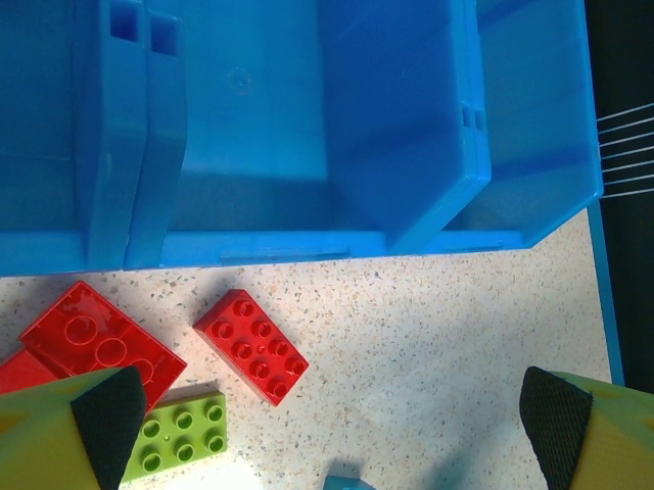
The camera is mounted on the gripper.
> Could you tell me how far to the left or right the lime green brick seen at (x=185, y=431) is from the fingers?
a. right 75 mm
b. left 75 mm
b
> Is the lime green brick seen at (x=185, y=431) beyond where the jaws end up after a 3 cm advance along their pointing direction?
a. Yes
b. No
a
